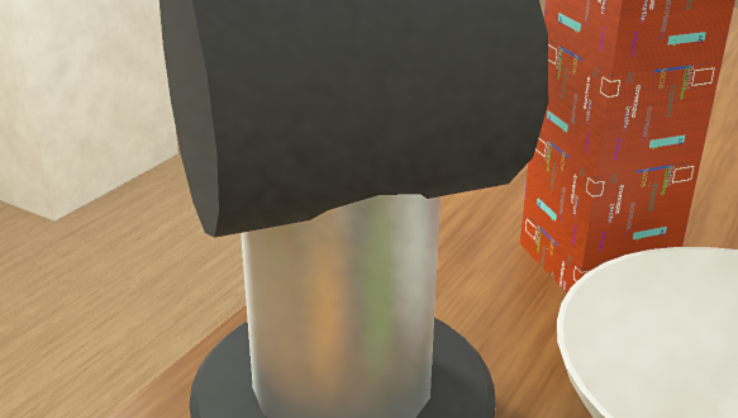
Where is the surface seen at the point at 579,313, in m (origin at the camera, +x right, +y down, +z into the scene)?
(0.110, 0.055, 0.441)

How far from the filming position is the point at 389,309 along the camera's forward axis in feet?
1.09

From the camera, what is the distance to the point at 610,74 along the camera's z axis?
439 millimetres

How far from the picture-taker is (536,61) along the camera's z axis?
290mm

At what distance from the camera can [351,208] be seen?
305mm

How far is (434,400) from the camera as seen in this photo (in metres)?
0.39

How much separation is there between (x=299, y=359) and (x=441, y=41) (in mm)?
145

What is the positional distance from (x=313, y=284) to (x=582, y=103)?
0.22 m

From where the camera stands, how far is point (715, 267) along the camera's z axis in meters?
0.48

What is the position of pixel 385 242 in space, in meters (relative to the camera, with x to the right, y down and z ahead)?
(0.006, 0.013, 0.316)

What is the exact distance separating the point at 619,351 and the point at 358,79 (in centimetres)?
25.6

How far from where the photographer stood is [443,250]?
56.4cm

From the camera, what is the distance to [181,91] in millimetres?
315

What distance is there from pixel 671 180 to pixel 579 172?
0.181 ft

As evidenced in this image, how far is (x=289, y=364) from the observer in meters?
0.35

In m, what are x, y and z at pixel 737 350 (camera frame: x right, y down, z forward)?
(0.202, 0.077, 0.462)
